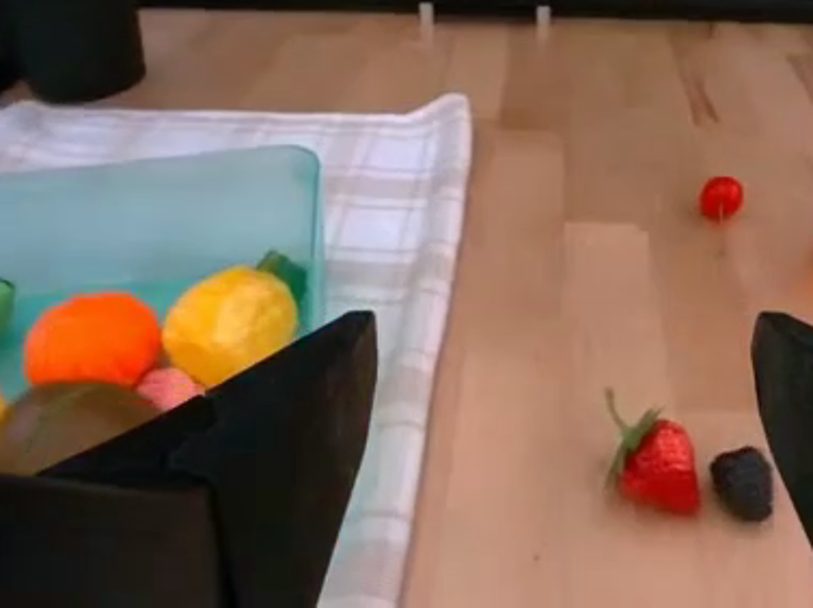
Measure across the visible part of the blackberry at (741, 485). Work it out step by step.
Actual size ≈ 2.6 cm
Edge pixels: (741, 449), (741, 520)
Size in pixels = 520 − 449 = 71 px
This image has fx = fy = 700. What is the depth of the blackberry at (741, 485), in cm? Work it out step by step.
Depth = focal length × actual size / size in pixels = 700 × 2.6 / 71 = 25.6 cm
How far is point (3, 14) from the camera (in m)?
0.466
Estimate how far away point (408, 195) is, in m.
0.420
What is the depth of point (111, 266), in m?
0.357
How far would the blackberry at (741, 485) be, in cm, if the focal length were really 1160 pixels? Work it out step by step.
Depth = focal length × actual size / size in pixels = 1160 × 2.6 / 71 = 42.5 cm
